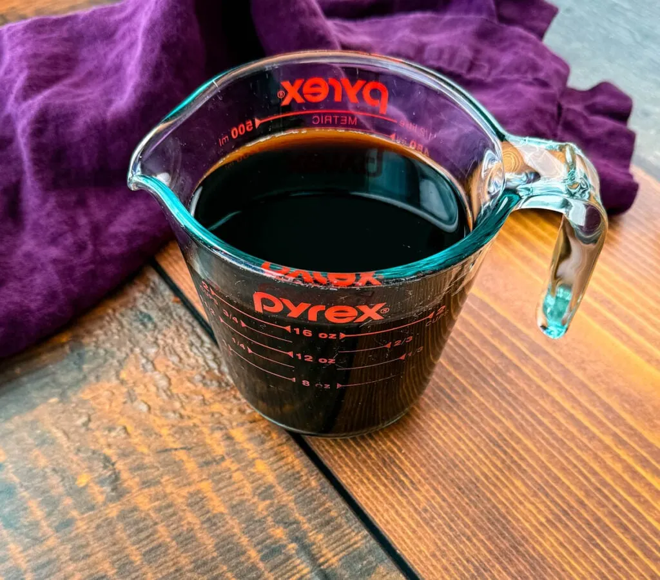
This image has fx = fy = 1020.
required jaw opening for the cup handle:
3 cm
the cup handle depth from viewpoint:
33 cm
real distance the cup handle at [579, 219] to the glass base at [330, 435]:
12 cm
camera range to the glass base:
37 cm
